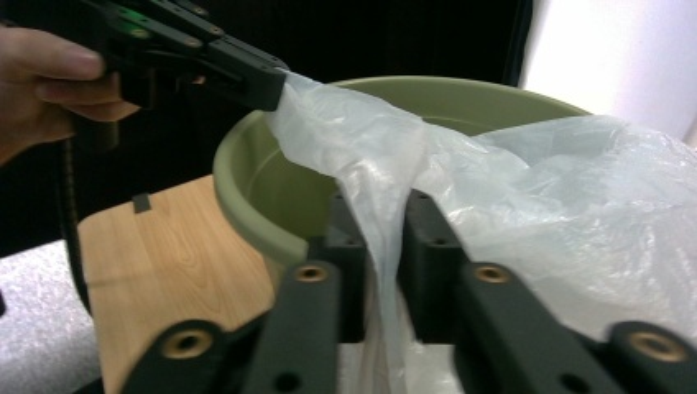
larger camera distance the surface at (x=73, y=112) or the surface at (x=350, y=286): surface at (x=73, y=112)
farther target (the surface at (x=434, y=114), the surface at (x=434, y=296)): surface at (x=434, y=114)
depth at the surface at (x=255, y=227) (metres): 0.14
camera range to the surface at (x=203, y=174) (metres): 1.28
depth reading for the surface at (x=579, y=66) (metres): 1.58
the surface at (x=579, y=66)–the surface at (x=434, y=296) distance (metres): 1.91
